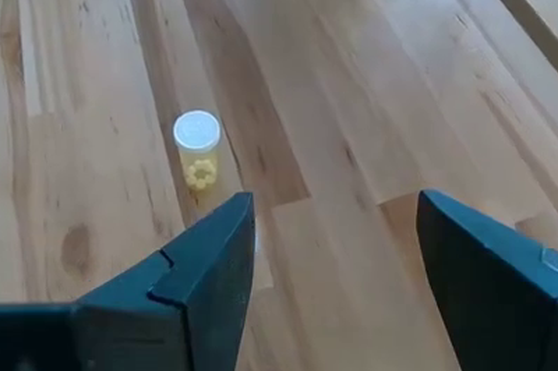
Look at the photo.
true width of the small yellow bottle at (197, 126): 21mm.
